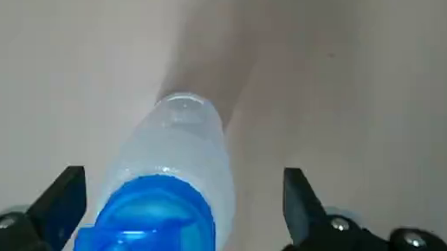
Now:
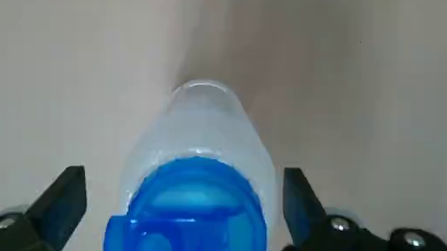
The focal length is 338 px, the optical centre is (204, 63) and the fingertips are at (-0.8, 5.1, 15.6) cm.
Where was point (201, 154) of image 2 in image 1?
[162, 172]
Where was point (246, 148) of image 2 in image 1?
[205, 165]
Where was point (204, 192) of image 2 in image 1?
[162, 206]
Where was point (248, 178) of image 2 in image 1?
[202, 193]
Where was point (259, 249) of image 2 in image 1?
out of view
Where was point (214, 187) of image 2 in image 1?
[171, 201]
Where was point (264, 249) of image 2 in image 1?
out of view
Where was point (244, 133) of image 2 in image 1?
[206, 151]
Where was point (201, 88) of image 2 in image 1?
[178, 103]
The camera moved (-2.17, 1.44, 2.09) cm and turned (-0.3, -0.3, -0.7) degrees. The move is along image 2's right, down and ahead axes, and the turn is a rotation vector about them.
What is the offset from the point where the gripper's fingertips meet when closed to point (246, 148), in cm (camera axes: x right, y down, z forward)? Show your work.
In image 1: (205, 165)
Lens distortion: small
With the camera's turn undone = (205, 165) rotated by (0.3, 0.3, 0.7) degrees = (206, 163)
Parallax in x = 206 - 246 = -40 px
Pixels from centre = 206 - 204 = 2 px
Depth = (focal length * move right - pixels from centre * move ahead) / parallax = (338 * (-2.17) - 2 * 2.09) / (-40) = (-733.46 - 4.18) / (-40) = -737.64 / (-40) = 18.4 cm
Right of the camera = (x - centre x) * depth / focal length = (246 - 204) * 18.4 / 338 = 2.3 cm
Down from the camera = (y - centre y) * depth / focal length = (148 - 63) * 18.4 / 338 = 4.6 cm
From the fingertips = (right, down, depth) - fingertips = (2.3, 4.6, 18.4) - (-0.8, 5.1, 15.6) = (3.1, -0.5, 2.8) cm
Is that point where the fingertips would close? no
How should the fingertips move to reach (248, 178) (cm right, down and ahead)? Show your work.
In image 1: (202, 193)
Lens distortion: small
With the camera's turn undone = (202, 193) rotated by (0.3, 0.3, 0.7) degrees = (202, 191)
Parallax in x = 202 - 248 = -46 px
Pixels from centre = 202 - 204 = -2 px
Depth = (focal length * move right - pixels from centre * move ahead) / parallax = (338 * (-2.17) - (-2) * 2.09) / (-46) = (-733.46 - (-4.18)) / (-46) = -729.28 / (-46) = 15.9 cm
Right of the camera = (x - centre x) * depth / focal length = (248 - 204) * 15.9 / 338 = 2.1 cm
Down from the camera = (y - centre y) * depth / focal length = (178 - 63) * 15.9 / 338 = 5.4 cm
From the fingertips = (right, down, depth) - fingertips = (2.1, 5.4, 15.9) - (-0.8, 5.1, 15.6) = (2.9, 0.3, 0.3) cm
Is that point where the fingertips would close? maybe
